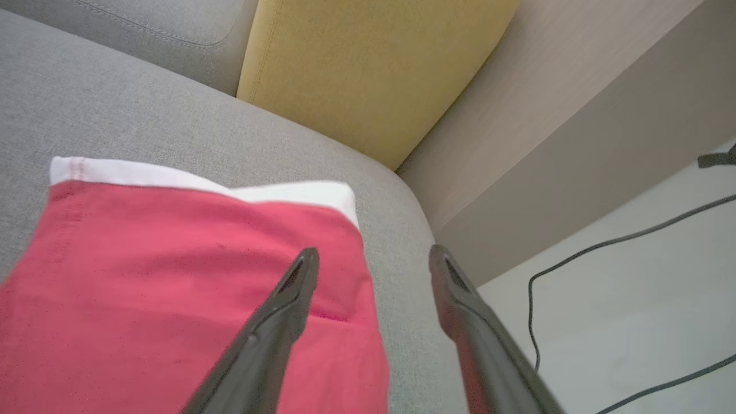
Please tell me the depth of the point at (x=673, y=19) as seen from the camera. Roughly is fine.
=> 0.23 metres.
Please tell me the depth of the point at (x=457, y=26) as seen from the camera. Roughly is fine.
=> 0.34 metres.
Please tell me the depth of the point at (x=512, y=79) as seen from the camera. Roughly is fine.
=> 0.35 metres.
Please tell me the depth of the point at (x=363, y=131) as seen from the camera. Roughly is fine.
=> 0.44 metres.
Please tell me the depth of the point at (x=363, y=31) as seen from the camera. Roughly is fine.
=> 0.33 metres.
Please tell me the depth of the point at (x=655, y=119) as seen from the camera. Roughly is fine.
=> 0.32 metres.
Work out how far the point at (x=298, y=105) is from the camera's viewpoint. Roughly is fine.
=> 0.40 metres.
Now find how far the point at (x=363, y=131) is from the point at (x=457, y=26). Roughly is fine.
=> 0.18 metres.
